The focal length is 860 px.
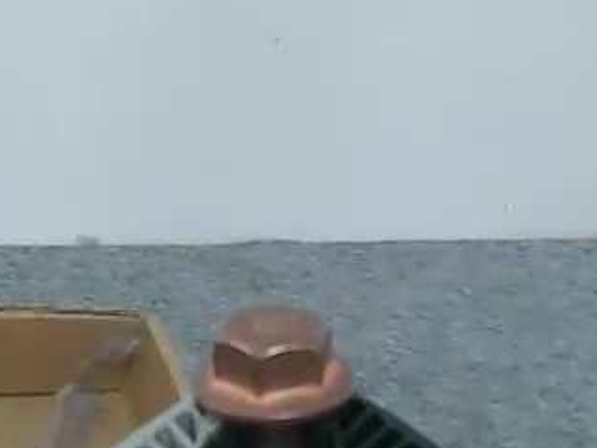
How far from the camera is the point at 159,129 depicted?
0.571 meters

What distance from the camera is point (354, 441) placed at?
0.358ft

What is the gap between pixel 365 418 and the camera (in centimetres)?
11.1

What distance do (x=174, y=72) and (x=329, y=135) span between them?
131mm

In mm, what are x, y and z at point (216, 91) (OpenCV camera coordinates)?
(-54, -88, 576)

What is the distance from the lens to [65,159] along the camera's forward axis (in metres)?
0.553

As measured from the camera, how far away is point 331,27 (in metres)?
0.587

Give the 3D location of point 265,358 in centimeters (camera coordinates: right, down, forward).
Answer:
(-0.4, 1.7, 10.6)

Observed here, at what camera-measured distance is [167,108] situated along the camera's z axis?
1.858 feet

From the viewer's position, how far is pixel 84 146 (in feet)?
1.818

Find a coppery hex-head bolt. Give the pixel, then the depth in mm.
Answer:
(278,369), 108 mm

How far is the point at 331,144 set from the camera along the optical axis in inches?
25.09
